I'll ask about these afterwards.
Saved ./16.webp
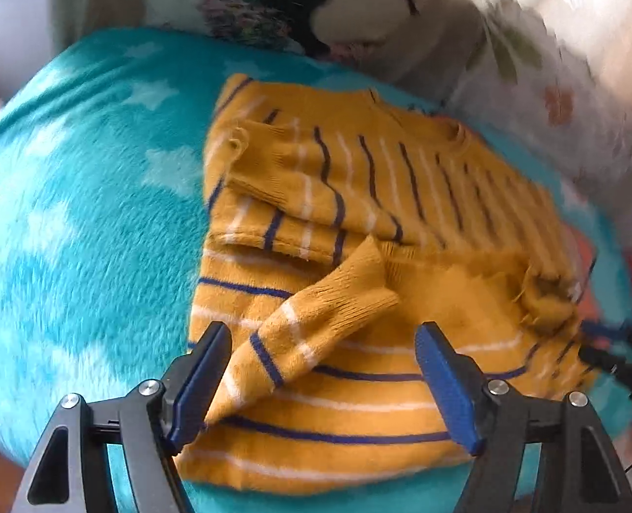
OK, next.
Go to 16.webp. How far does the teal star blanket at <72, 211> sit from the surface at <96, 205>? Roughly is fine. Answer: Roughly 0.02 metres.
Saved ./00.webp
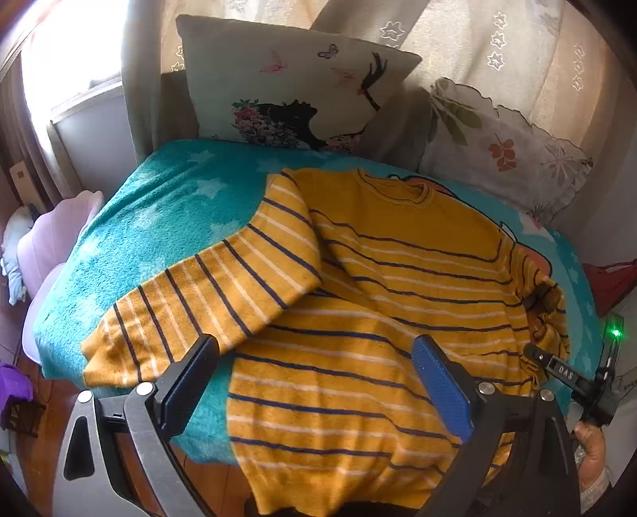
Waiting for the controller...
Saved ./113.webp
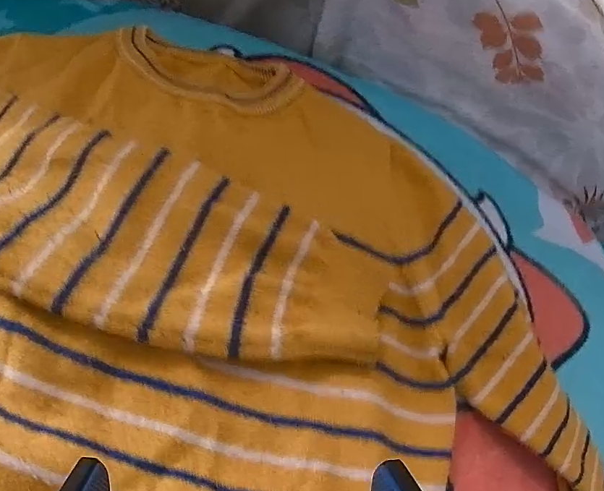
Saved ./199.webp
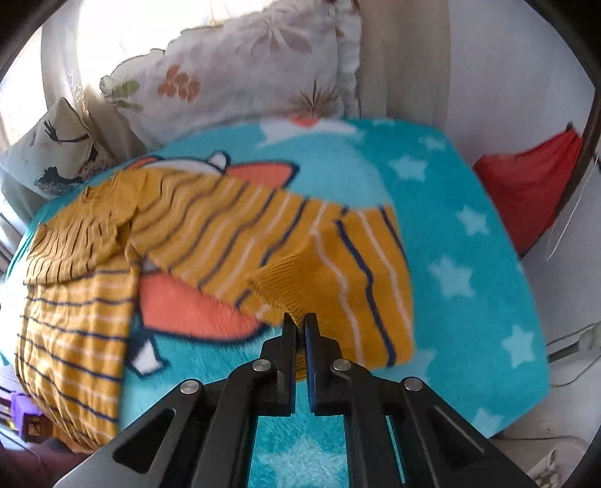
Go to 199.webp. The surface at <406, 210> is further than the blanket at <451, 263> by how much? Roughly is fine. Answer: Roughly 0.04 metres.
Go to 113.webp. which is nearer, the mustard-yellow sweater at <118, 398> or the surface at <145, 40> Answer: The mustard-yellow sweater at <118, 398>.
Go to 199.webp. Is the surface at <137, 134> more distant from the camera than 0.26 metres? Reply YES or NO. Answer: YES.
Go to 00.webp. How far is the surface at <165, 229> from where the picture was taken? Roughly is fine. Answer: Roughly 0.30 metres.
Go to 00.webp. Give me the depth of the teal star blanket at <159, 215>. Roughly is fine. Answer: Roughly 0.31 metres.
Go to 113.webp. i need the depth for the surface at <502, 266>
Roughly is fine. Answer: Roughly 0.31 metres.
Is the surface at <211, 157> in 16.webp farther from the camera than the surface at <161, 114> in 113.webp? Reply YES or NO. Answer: NO.
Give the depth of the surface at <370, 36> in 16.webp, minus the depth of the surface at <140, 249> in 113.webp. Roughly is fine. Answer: 0.08 metres.
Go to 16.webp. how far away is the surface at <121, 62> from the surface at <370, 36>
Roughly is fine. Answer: Roughly 0.31 metres.
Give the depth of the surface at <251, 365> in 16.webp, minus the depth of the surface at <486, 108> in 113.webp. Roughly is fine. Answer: -0.27 metres.
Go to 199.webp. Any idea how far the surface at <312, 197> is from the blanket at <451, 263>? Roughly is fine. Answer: Roughly 0.17 metres.
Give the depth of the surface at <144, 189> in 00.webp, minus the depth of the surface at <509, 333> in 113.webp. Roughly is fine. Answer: 0.06 metres.
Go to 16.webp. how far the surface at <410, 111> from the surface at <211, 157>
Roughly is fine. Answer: Roughly 0.26 metres.
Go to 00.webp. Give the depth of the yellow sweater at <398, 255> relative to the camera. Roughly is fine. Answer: Roughly 0.31 metres.
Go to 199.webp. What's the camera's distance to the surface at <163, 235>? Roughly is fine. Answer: Roughly 0.24 metres.
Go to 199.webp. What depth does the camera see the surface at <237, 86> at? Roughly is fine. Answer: Roughly 0.30 metres.
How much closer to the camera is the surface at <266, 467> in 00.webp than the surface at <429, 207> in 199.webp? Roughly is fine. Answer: 0.09 metres.
